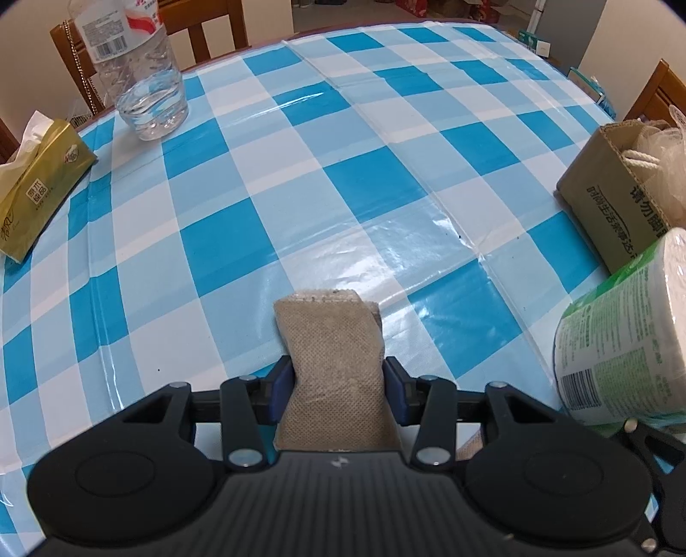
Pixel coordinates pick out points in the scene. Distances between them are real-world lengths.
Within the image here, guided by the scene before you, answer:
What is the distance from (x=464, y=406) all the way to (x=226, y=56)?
42.8 centimetres

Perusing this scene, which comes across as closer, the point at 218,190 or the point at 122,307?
the point at 122,307

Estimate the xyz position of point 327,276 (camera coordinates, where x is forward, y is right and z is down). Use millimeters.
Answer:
(189, -7, -7)

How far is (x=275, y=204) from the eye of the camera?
20.9cm

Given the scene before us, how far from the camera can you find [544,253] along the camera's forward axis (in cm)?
19.7

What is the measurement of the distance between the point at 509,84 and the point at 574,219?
206 mm

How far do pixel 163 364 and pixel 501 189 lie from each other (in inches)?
10.53

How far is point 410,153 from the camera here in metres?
0.230

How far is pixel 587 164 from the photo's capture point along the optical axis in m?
0.172

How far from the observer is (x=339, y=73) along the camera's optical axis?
0.276 metres

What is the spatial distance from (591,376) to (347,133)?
0.799ft

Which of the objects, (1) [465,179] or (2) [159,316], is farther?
(1) [465,179]

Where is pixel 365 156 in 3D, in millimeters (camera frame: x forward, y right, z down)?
(227, 19, -100)

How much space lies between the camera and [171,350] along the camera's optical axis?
170 mm

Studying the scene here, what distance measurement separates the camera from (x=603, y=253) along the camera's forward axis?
189mm

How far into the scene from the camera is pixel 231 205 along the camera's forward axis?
0.209m

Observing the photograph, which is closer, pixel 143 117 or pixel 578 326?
pixel 578 326

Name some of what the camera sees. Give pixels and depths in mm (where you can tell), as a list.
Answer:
- water bottle (137, 73)
- beige fabric pouch (332, 351): 147 mm
- tissue pack (39, 189)
- cardboard box (618, 202)
